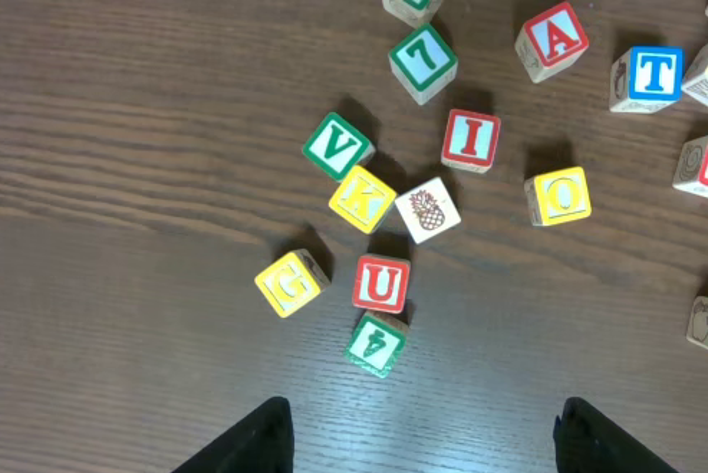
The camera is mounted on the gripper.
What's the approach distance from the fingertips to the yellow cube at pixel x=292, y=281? approximately 6.9 in
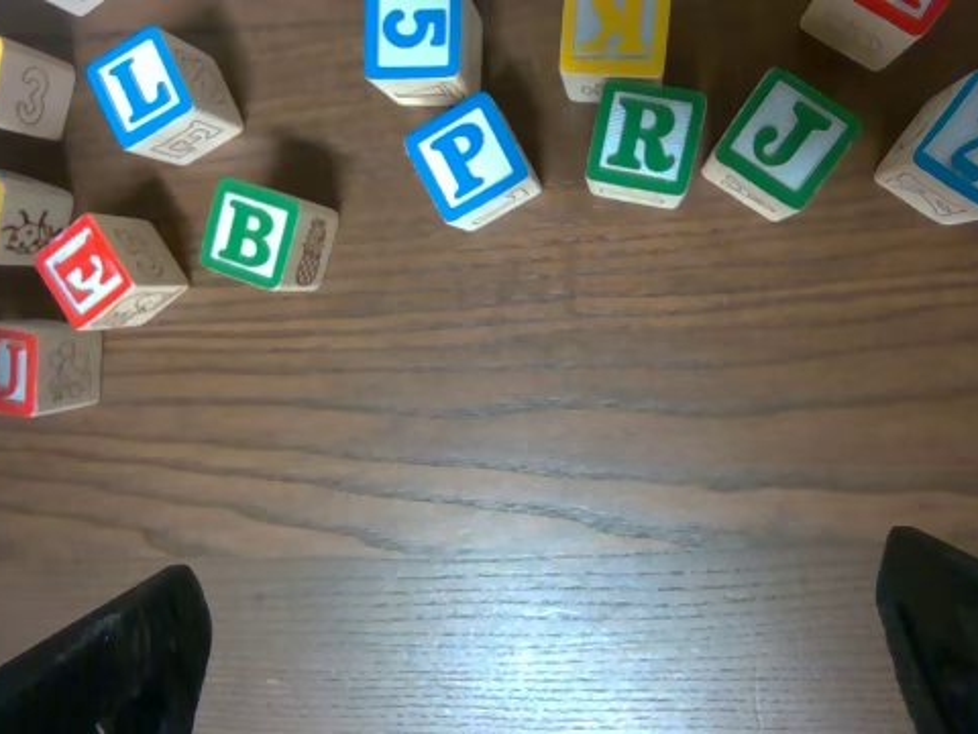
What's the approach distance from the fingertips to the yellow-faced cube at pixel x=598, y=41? approximately 5.4 in
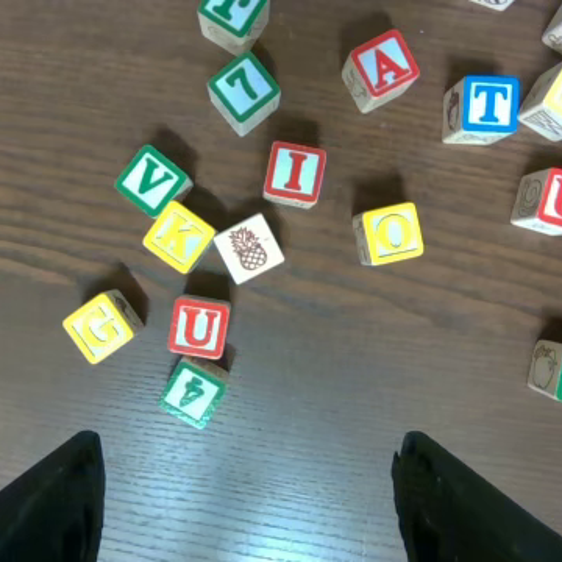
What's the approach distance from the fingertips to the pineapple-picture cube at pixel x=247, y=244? approximately 7.4 in
